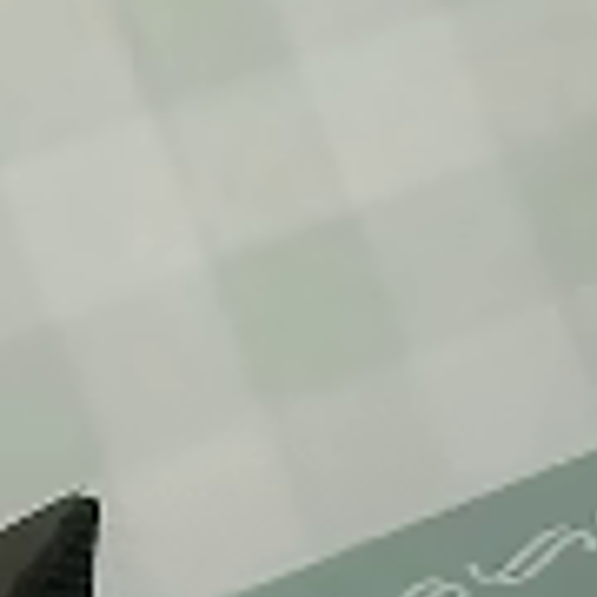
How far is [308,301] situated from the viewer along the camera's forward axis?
15.46 inches

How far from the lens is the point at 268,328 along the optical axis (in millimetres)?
391

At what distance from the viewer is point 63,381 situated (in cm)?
38.7

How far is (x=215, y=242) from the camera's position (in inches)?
15.45

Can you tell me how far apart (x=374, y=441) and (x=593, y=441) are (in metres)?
0.055

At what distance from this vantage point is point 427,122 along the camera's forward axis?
0.399 m

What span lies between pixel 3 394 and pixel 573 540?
0.470 feet

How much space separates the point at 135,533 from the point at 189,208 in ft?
0.262

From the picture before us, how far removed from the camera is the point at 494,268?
0.396 meters

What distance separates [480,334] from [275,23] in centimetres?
9.3

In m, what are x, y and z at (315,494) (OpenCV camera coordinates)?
(0.004, 0.048, 0.388)

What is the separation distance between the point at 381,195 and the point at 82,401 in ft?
0.290

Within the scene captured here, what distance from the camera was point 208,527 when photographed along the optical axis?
1.267 feet

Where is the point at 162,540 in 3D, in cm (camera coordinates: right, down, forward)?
(-3.3, 5.8, 38.5)

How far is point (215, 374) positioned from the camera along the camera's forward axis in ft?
1.278

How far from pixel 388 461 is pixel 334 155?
7.7 centimetres

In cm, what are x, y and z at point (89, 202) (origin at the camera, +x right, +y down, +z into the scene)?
(-5.1, -2.3, 39.1)

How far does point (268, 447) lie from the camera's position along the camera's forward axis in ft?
1.275
